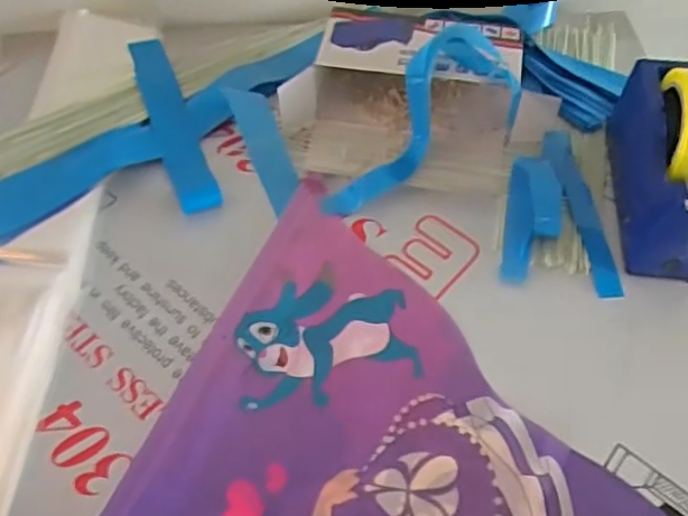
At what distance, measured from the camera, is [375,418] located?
0.568 metres

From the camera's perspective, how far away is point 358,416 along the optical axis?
22.38 inches

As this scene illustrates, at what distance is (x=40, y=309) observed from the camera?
1.971 ft

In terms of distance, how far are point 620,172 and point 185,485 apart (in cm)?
50.1

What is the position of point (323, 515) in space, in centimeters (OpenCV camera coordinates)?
(-1.6, 19.4, 51.9)

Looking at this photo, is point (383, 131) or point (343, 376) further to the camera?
point (383, 131)

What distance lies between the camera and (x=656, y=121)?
64.4 centimetres

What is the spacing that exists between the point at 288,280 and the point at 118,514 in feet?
0.807

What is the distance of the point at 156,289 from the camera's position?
64.0 centimetres

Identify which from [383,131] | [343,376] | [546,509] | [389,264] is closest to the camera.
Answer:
[546,509]

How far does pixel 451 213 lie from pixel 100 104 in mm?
397

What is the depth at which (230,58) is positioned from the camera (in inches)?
31.92

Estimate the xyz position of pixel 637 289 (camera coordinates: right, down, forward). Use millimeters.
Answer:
(269, 29, 636)

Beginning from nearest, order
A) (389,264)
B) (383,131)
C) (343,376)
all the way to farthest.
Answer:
(343,376), (389,264), (383,131)

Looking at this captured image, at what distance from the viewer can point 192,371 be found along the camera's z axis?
0.587 meters

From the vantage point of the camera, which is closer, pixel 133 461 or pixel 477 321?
pixel 133 461

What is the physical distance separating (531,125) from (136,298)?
17.05 inches

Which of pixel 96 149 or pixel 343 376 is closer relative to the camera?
pixel 343 376

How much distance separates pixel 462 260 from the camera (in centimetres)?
66.0

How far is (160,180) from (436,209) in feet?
0.929

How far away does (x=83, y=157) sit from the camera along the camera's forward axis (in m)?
0.712

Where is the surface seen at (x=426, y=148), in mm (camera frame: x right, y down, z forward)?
(85, -114, 718)

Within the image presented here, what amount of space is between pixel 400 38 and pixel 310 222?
0.221 meters
